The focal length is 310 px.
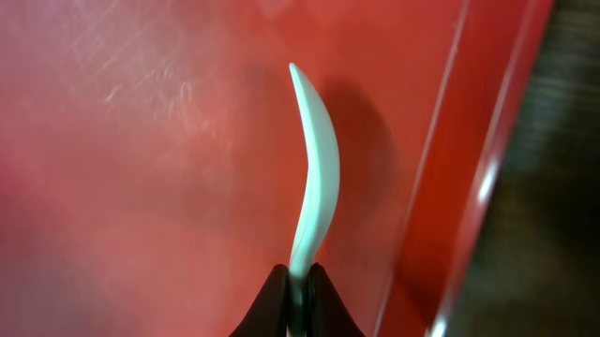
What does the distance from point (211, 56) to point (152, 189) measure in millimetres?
53

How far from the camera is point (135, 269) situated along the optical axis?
0.392ft

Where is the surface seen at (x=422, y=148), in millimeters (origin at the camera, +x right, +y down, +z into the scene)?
(40, -6, 96)

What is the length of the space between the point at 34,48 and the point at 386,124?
0.416 ft

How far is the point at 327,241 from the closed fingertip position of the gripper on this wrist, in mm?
18

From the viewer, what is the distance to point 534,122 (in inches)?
3.60

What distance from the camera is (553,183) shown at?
94 mm

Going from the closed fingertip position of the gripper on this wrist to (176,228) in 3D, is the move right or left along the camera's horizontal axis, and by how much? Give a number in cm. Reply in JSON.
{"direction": "left", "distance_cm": 4.5}

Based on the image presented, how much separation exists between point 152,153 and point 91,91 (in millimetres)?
31

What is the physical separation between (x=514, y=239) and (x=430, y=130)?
0.150 feet

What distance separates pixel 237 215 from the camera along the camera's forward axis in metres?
0.11

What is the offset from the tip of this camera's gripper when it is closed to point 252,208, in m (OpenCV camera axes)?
(-0.016, -0.020, 0.013)

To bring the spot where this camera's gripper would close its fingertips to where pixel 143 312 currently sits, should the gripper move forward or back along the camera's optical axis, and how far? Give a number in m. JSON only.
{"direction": "forward", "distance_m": 0.028}

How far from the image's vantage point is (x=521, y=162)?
94 millimetres

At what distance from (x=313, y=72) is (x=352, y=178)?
1.44 inches

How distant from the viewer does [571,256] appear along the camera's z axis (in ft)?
0.32

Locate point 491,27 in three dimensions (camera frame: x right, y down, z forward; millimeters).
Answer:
(55, -40, 85)

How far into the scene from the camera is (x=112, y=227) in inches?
4.62

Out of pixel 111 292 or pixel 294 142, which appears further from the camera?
pixel 111 292

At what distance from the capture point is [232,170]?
106 mm

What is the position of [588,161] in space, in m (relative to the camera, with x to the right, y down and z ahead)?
(0.089, -0.002, 0.092)

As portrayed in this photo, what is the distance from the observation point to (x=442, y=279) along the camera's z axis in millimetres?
96

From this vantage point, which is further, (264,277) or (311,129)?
(264,277)

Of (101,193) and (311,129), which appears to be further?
(101,193)
